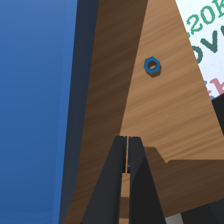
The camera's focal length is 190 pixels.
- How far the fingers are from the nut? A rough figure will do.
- 5 centimetres
